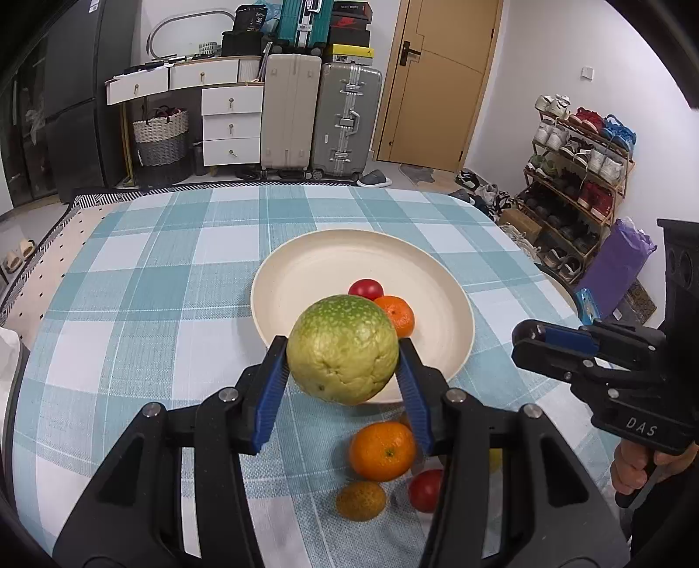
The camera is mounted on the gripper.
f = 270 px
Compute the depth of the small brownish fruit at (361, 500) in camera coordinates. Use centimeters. 12.1cm
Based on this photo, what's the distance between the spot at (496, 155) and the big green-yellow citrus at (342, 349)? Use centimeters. 258.5cm
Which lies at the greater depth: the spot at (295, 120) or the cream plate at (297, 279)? the spot at (295, 120)
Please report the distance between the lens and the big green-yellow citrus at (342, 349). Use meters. 0.101m
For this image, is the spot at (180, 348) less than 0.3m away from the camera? yes
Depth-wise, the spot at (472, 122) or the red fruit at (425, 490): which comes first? the red fruit at (425, 490)
